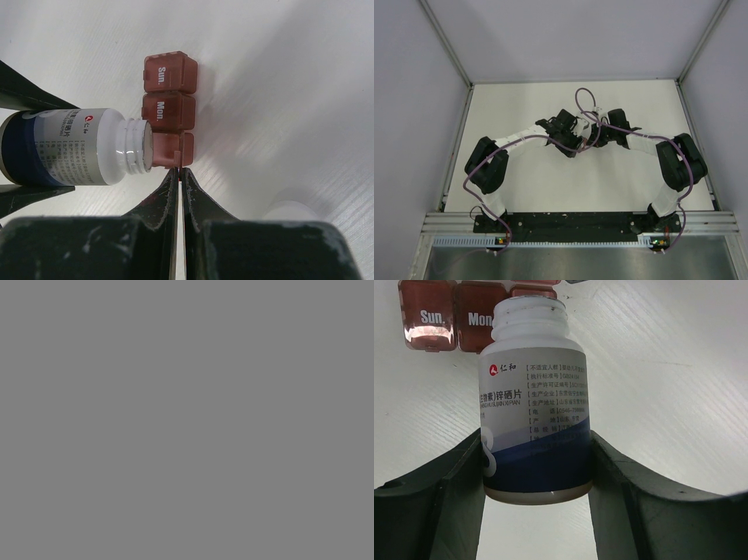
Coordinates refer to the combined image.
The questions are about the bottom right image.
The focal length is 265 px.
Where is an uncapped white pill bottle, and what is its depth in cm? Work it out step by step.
Pixel: (535, 416)
Edges: (528, 295), (539, 504)
Apparent size = √((539 - 528)² + (504 - 295)²) = 209 px
Actual size ≈ 8.4 cm
Distance from the camera = focal length · actual size / apparent size = 265 · 8.4 / 209 = 10.7 cm
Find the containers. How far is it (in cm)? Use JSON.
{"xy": [450, 314], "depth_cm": 14.6}
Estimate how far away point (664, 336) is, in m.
0.188
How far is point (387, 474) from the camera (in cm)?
20.4
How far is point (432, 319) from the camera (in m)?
0.146
